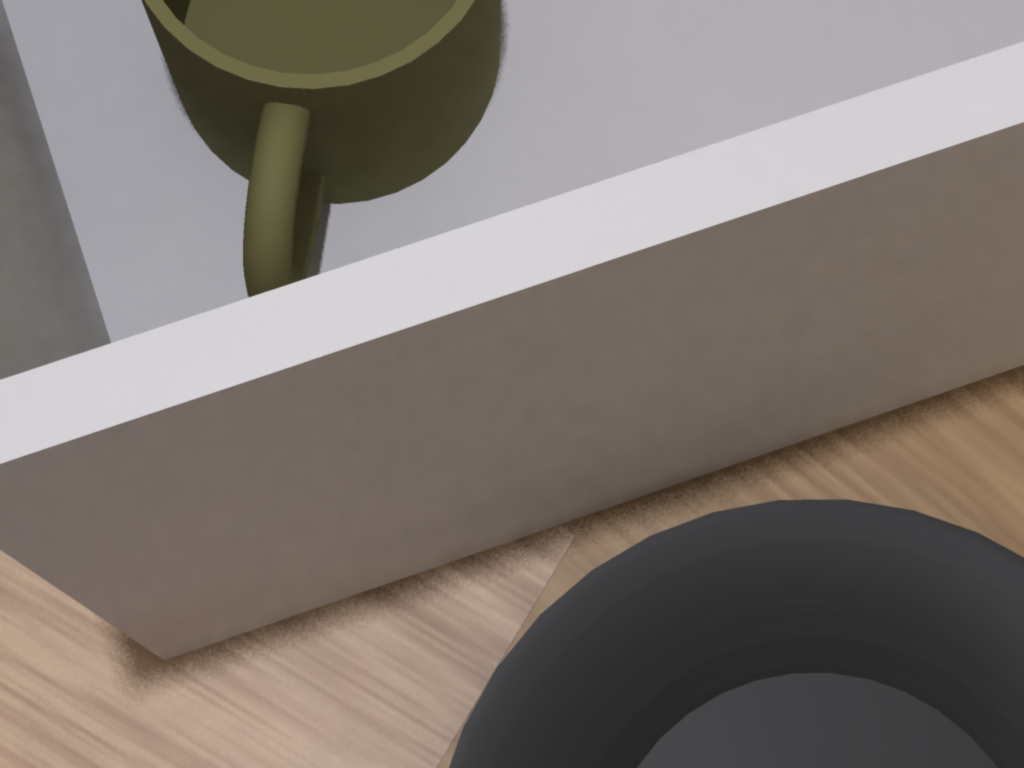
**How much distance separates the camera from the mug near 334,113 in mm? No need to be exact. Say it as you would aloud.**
four hundred fifty-two millimetres

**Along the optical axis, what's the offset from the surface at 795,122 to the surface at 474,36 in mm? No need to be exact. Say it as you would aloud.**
one hundred seventy-one millimetres

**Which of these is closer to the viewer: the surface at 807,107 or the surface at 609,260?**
the surface at 609,260

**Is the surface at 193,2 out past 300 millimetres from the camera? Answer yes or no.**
yes

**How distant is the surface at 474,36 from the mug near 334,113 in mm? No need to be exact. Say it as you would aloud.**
thirty-four millimetres

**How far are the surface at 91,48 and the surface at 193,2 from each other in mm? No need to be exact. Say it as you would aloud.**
twenty-six millimetres

